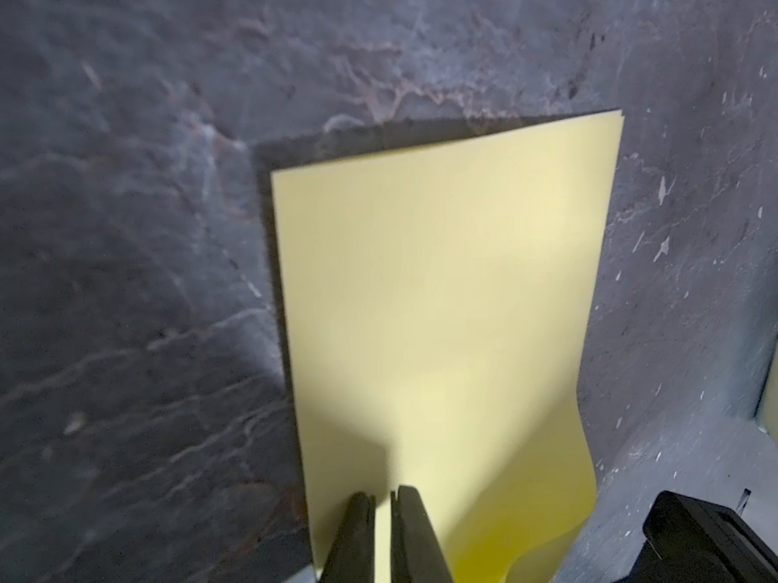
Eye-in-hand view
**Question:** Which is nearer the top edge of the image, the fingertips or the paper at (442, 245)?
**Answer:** the paper at (442, 245)

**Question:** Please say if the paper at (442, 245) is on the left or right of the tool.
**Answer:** right

